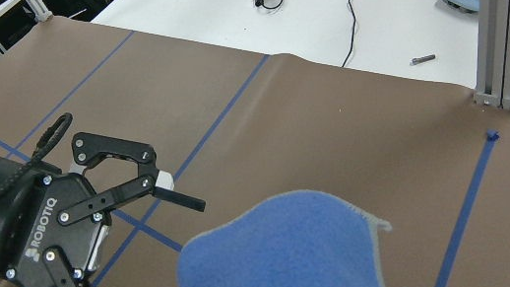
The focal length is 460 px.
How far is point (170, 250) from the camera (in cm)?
65.0
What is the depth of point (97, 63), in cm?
108.8
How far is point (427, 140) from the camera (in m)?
0.631
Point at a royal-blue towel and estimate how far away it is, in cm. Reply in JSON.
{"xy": [298, 257], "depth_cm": 18.5}
